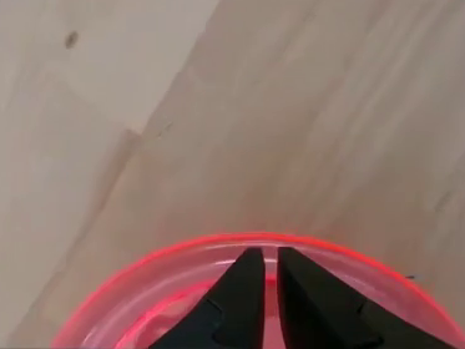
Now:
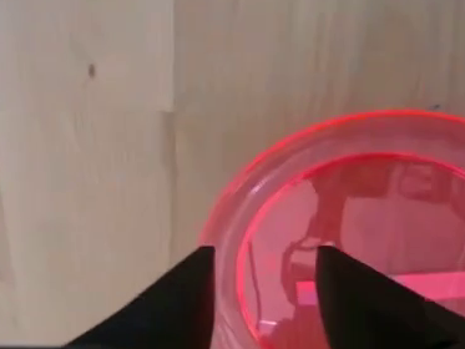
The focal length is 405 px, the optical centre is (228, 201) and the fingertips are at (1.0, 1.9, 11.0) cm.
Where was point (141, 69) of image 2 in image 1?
[130, 71]
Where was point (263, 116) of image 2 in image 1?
[237, 195]
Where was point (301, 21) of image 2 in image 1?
[327, 118]
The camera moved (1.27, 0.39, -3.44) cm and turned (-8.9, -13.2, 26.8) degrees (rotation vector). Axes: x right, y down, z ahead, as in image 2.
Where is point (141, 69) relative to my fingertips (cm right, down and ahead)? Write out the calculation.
In image 1: (130, 71)
Lens distortion: small
With the camera's turn undone = (130, 71) rotated by (8.9, 13.2, -26.8) degrees = (157, 46)
Disparity in y = 46 − 69 = -23 px
Pixels from centre = 46 − 201 = -155 px
Depth = (focal length × move down − pixels from centre × move ahead) / disparity = (405 × 0.39 − (-155) × (-3.44)) / (-23) = (157.95 − 533.2) / (-23) = -375.25 / (-23) = 16.3 cm
Right of the camera = (x − centre x) × depth / focal length = (141 − 228) × 16.3 / 405 = -3.5 cm
Down from the camera = (y − centre y) × depth / focal length = (69 − 201) × 16.3 / 405 = -5.3 cm
From the fingertips = (right, down, depth) − fingertips = (-3.5, -5.3, 16.3) − (1.0, 1.9, 11.0) = (-4.5, -7.2, 5.3) cm
Would closing now pinch that exact spot? no
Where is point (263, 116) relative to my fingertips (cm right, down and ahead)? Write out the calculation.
In image 1: (237, 195)
Lens distortion: small
With the camera's turn undone = (237, 195) rotated by (8.9, 13.2, -26.8) degrees = (311, 106)
Disparity in x = 311 − 263 = 48 px
Pixels from centre = 311 − 228 = 83 px
Depth = (focal length × move right − pixels from centre × move ahead) / disparity = (405 × 1.27 − 83 × (-3.44)) / 48 = (514.35 − (-285.52)) / 48 = 799.87 / 48 = 16.7 cm
Right of the camera = (x − centre x) × depth / focal length = (263 − 228) × 16.7 / 405 = 1.4 cm
Down from the camera = (y − centre y) × depth / focal length = (116 − 201) × 16.7 / 405 = -3.5 cm
From the fingertips = (right, down, depth) − fingertips = (1.4, -3.5, 16.7) − (1.0, 1.9, 11.0) = (0.4, -5.4, 5.7) cm
Would closing now pinch that exact spot? no
